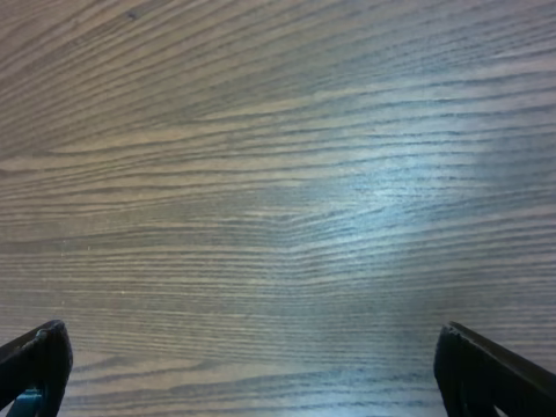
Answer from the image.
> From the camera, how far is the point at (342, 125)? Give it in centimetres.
It's roughly 22.6 centimetres from the lens.
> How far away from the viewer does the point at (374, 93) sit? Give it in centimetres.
Roughly 22.1 centimetres.
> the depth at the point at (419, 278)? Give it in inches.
Approximately 8.2 inches.
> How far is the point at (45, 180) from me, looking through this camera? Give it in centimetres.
It's 29.5 centimetres away.
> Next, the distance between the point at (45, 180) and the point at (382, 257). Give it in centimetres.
Just about 26.7 centimetres.
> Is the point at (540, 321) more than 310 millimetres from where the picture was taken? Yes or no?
No.
